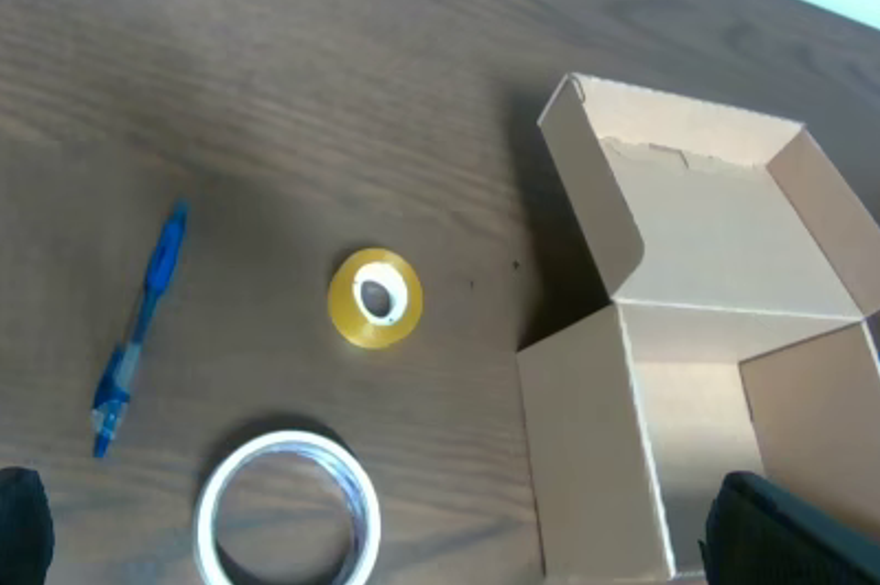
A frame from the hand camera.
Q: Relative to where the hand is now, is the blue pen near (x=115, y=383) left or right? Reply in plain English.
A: It's left for the blue pen.
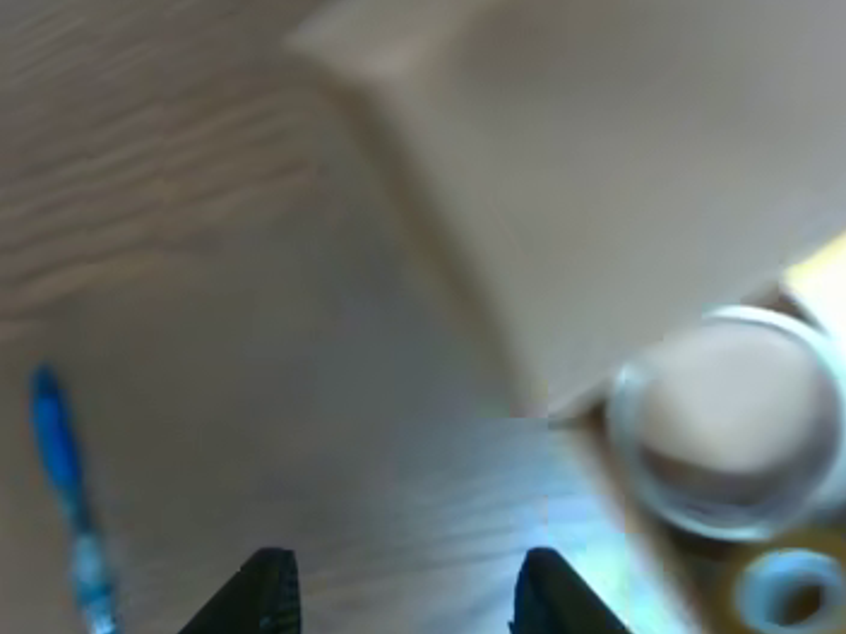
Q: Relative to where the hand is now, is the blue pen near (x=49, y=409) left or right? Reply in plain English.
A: It's left for the blue pen.
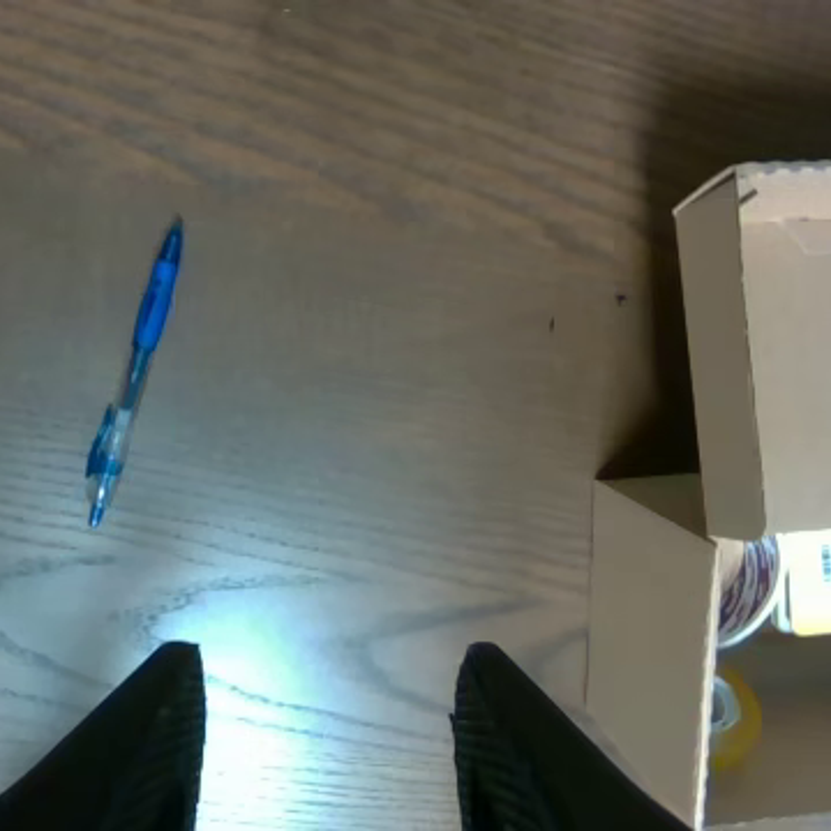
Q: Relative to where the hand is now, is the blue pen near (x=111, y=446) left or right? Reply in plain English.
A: It's left for the blue pen.
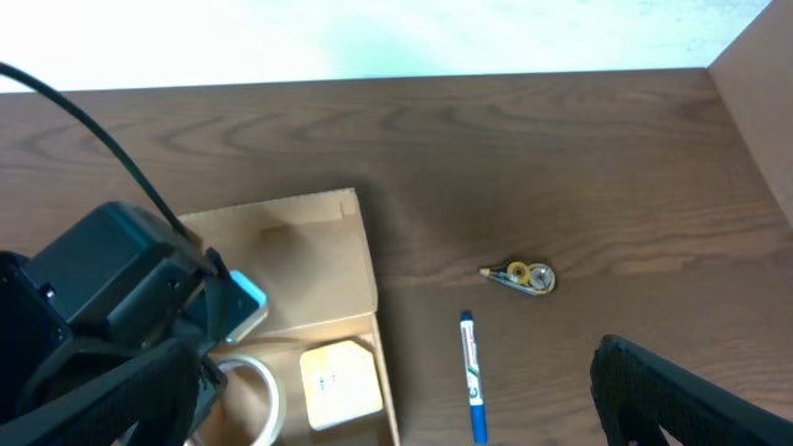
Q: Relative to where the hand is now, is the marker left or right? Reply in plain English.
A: It's right for the marker.
